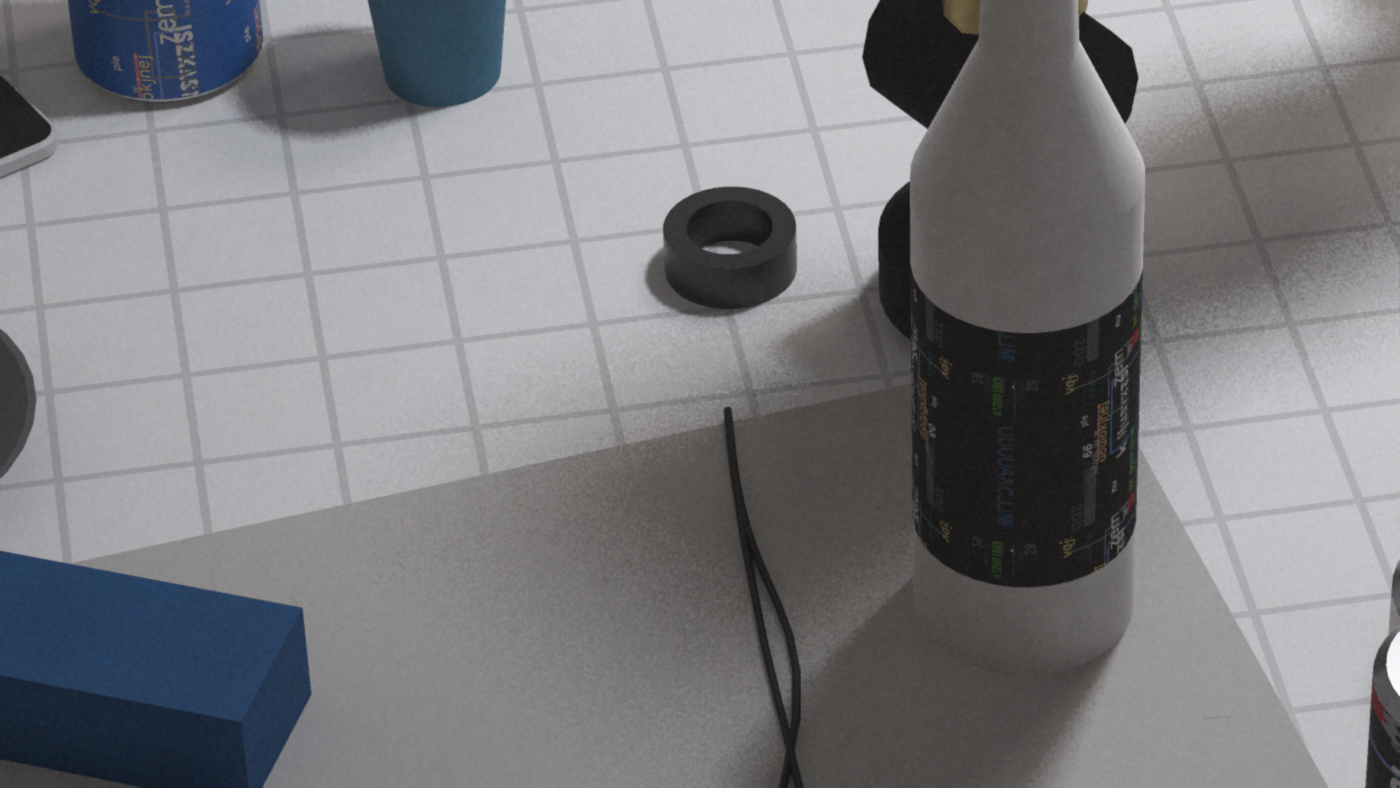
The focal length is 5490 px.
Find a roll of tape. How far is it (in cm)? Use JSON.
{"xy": [730, 271], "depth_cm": 201.1}
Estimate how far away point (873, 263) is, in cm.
204.1
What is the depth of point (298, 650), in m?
1.845
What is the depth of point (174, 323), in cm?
202.7
